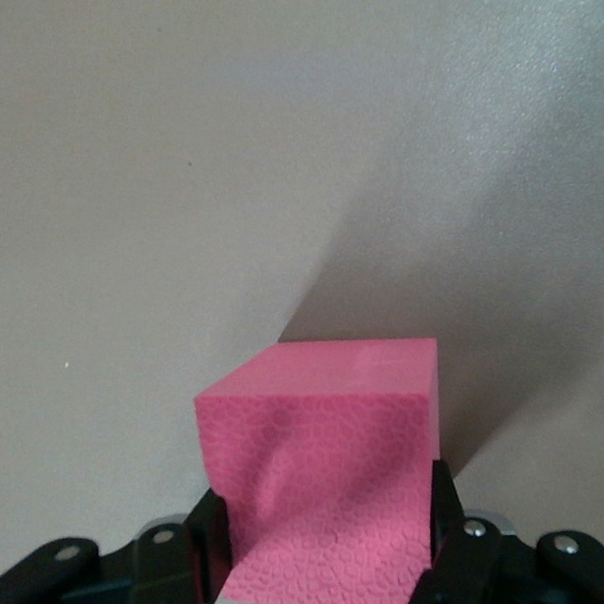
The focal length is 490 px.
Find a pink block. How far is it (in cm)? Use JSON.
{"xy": [318, 433], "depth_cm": 12.5}
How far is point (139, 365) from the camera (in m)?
0.20
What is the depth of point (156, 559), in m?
0.10
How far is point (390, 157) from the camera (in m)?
0.17
